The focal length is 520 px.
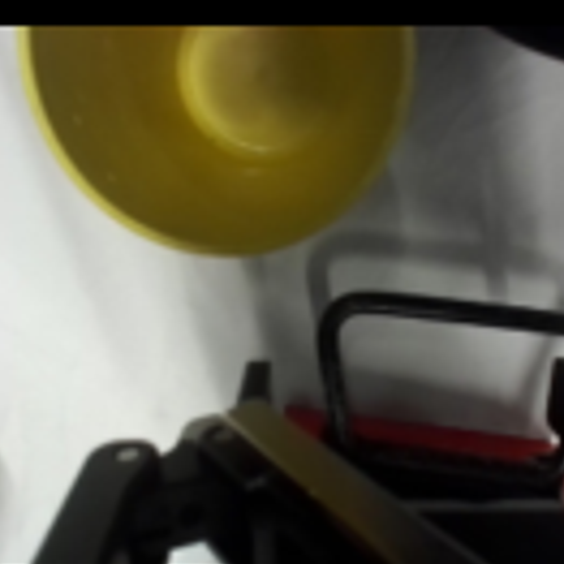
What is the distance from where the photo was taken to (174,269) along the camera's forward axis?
20.8 cm

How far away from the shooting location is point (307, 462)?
0.091 meters

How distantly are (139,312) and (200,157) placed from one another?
2.98 inches

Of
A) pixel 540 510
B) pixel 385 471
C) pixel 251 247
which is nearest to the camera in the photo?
pixel 540 510

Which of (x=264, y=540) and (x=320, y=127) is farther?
(x=320, y=127)

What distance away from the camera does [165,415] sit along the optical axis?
23.0 cm

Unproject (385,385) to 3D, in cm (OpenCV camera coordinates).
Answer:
(4.4, 4.4, 21.7)

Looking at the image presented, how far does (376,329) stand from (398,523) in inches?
5.39

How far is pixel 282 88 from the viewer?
0.181m

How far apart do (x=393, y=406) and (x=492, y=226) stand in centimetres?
8.6

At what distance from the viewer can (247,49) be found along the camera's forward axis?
0.179 meters

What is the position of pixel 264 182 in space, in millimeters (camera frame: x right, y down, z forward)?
(-5, -32, 170)

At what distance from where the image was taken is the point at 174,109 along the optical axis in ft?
0.562

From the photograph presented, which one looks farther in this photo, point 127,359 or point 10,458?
point 10,458

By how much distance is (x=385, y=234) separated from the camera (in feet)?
0.647

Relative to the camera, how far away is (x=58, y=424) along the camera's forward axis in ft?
0.773

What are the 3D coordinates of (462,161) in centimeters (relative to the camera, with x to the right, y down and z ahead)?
(6.5, -4.3, 18.7)

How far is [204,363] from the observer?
22.1 centimetres

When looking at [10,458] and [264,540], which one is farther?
[10,458]

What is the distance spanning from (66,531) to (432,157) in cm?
16.1

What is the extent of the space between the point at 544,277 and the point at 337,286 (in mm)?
80

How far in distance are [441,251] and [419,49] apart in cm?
7.2

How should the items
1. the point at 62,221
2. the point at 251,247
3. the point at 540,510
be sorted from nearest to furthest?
the point at 540,510, the point at 251,247, the point at 62,221
